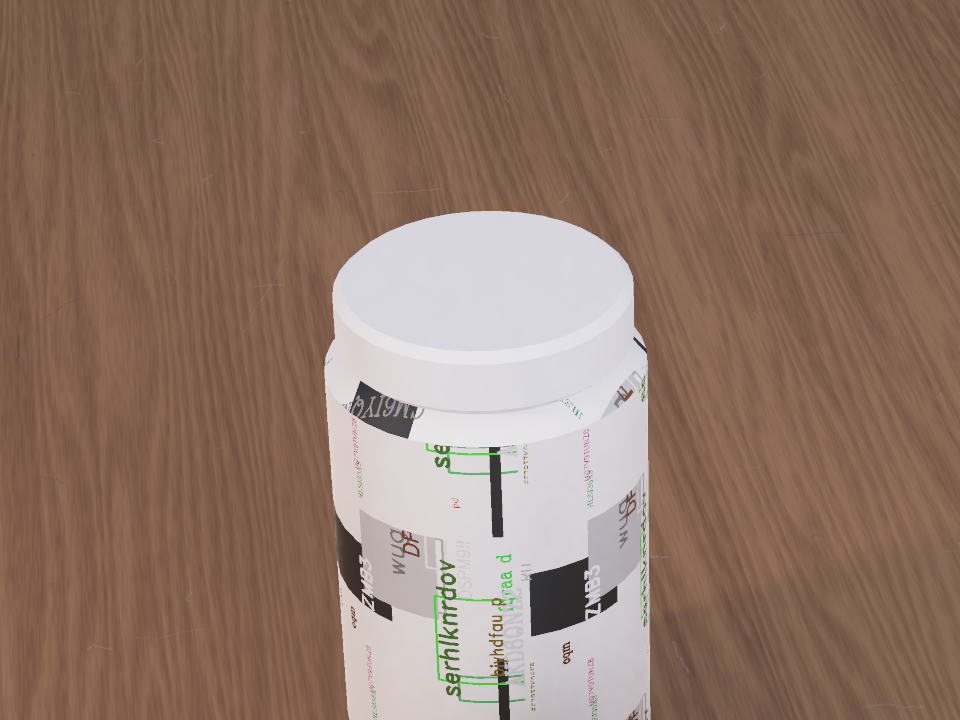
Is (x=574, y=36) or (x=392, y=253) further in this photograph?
(x=574, y=36)

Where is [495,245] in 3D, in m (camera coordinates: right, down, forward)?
(0.003, -0.024, 0.683)

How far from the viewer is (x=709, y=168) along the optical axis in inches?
38.72

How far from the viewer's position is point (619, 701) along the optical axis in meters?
0.702

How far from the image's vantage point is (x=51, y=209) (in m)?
0.975

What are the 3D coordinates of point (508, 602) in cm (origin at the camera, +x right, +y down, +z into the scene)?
(0.6, 5.1, 67.2)

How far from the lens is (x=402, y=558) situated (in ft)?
2.208

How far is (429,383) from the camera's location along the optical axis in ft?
2.132

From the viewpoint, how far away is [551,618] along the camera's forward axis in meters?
0.677

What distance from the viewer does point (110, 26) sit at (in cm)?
108.6

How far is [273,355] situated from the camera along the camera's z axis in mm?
897

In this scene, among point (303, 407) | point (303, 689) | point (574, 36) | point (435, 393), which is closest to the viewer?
point (435, 393)

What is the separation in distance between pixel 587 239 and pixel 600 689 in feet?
0.321

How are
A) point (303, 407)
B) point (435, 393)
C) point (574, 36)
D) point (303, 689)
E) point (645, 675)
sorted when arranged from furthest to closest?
1. point (574, 36)
2. point (303, 407)
3. point (303, 689)
4. point (645, 675)
5. point (435, 393)

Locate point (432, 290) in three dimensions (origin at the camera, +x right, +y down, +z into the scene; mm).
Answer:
(-10, -14, 668)

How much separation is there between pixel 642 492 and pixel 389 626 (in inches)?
2.42

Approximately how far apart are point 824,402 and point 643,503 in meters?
0.187

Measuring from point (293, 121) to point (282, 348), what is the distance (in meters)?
0.141

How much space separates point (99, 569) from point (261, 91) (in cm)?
27.1

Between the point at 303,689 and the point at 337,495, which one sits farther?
the point at 303,689

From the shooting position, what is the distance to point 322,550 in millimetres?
813

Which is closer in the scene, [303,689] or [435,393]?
[435,393]

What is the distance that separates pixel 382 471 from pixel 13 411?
23.7cm
